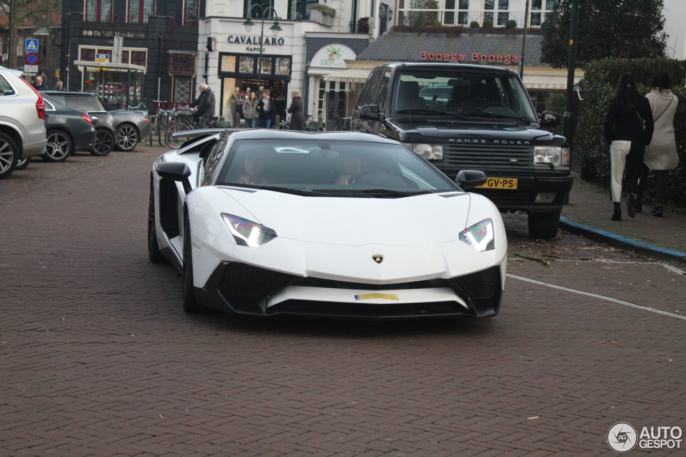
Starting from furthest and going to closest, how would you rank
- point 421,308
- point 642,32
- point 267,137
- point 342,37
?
1. point 342,37
2. point 642,32
3. point 267,137
4. point 421,308

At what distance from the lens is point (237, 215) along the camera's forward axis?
5914 mm

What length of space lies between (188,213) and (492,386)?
96.2 inches

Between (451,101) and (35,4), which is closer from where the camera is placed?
(451,101)

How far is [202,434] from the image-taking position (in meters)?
4.00

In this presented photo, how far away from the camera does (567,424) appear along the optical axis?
432cm

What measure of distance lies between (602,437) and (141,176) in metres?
15.2

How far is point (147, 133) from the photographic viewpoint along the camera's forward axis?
26094 mm

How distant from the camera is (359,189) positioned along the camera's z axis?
21.5 feet

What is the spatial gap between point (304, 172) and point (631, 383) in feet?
8.87

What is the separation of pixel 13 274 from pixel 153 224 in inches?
49.5

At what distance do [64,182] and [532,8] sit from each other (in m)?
36.5

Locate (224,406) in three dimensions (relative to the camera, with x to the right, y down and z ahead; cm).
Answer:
(-54, 82, 441)

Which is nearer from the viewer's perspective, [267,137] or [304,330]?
[304,330]

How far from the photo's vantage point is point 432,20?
48562mm

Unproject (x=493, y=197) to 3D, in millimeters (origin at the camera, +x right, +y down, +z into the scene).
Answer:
(1669, -338, 10633)

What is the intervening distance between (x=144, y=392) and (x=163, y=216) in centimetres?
339

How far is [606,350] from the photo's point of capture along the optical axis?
5.86 metres

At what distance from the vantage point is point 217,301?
587 cm

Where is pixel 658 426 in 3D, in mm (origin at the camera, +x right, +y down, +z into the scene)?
(1417, 891, 4316)

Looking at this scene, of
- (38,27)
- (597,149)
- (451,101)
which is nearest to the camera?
(451,101)

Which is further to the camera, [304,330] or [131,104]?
[131,104]

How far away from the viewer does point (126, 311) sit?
6.52 m
